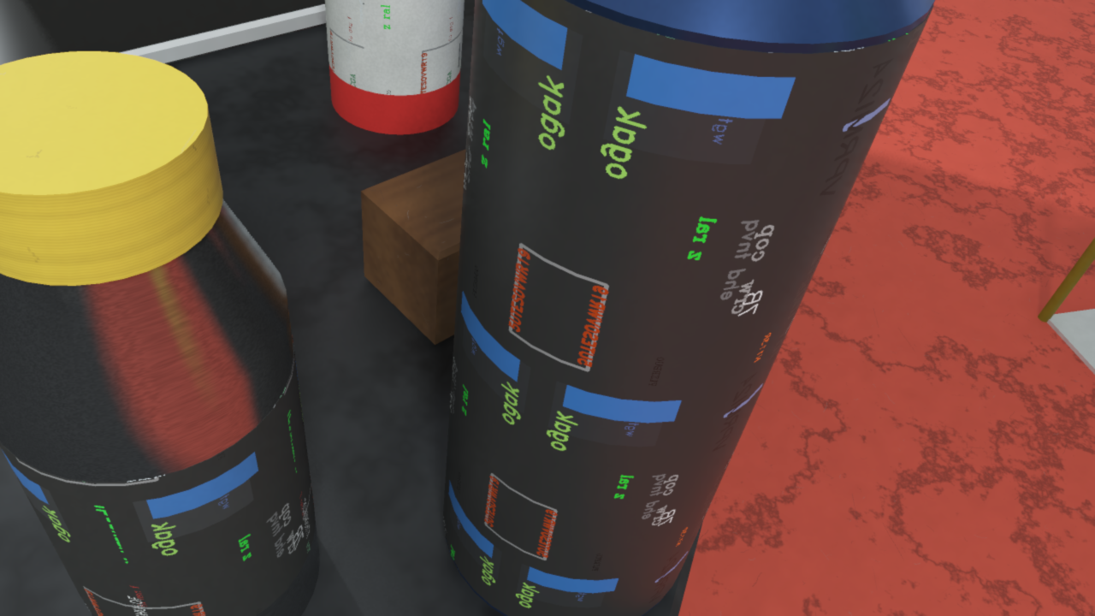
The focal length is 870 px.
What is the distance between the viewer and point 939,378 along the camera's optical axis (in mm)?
1339

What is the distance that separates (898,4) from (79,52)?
0.098m

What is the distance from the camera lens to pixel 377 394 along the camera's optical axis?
0.695 feet

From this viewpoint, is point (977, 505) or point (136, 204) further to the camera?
point (977, 505)

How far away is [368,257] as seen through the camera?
232 mm

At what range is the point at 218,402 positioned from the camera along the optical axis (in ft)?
0.378

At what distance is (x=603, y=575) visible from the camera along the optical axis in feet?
0.505

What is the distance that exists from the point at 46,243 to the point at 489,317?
0.055m

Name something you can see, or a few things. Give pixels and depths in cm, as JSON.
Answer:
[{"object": "bottle", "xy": [145, 349], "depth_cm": 10.7}]

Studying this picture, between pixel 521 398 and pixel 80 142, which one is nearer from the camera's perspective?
pixel 80 142

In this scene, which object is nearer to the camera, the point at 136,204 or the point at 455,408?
the point at 136,204

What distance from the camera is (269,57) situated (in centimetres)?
31.6

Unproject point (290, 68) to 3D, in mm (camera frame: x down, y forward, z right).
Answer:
(-86, 313, -92)

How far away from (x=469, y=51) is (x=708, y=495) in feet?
0.768

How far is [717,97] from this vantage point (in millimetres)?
87

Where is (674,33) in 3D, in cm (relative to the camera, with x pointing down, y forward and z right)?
(-2.6, 8.3, 1.2)

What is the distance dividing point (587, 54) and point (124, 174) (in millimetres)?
52

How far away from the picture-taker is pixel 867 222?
1608 mm
